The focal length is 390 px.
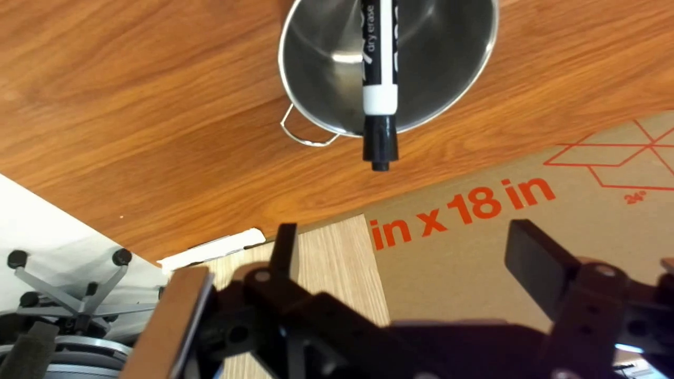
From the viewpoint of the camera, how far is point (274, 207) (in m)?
0.349

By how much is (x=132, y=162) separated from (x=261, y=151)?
0.095 m

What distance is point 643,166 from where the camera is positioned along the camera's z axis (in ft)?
1.012

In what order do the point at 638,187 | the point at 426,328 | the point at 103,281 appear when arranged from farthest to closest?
the point at 103,281
the point at 638,187
the point at 426,328

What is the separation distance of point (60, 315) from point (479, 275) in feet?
7.552

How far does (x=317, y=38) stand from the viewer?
21.8cm

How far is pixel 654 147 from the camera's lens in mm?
312

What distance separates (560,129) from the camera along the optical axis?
0.314m

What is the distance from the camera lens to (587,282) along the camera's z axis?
0.104m

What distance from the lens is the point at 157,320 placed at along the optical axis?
91 millimetres

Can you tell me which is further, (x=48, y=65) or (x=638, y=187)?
(x=638, y=187)

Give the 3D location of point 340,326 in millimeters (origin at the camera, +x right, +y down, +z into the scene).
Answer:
(1, 30, 86)

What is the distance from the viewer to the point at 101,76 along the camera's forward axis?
228 millimetres

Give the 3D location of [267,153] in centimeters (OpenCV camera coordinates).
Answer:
(-5.4, -2.8, 29.5)

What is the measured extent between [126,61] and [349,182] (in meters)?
0.186

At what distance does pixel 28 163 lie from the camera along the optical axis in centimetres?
27.4

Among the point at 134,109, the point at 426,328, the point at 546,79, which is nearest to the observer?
the point at 426,328

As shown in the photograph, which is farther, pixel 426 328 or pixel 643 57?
pixel 643 57

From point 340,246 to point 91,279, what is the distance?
2.078m

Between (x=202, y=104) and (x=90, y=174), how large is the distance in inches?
4.44

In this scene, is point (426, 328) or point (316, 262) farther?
point (316, 262)

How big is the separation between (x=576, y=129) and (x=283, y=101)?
0.783 ft

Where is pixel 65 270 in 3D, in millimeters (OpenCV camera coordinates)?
(-1316, 384, 1869)
